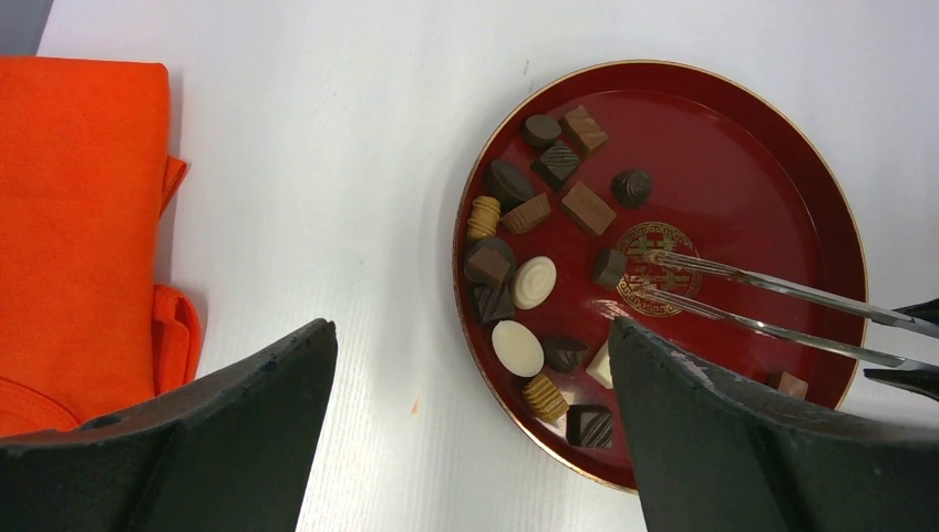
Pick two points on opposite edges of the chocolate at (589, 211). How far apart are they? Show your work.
True size ≈ 3.5 cm
Opposite edges: (569, 192), (606, 227)
Size in the image = √((606 − 569)² + (227 − 192)²) = 51 px
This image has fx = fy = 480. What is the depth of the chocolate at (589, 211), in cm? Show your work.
Distance from the camera = focal length × true size ÷ size in the image = 480 × 3.5 ÷ 51 = 32.9 cm
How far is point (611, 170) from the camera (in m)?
0.353
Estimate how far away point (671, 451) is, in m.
0.101
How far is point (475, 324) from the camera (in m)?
0.312
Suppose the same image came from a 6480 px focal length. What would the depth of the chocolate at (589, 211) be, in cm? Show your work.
Distance from the camera = focal length × true size ÷ size in the image = 6480 × 3.5 ÷ 51 = 444.7 cm
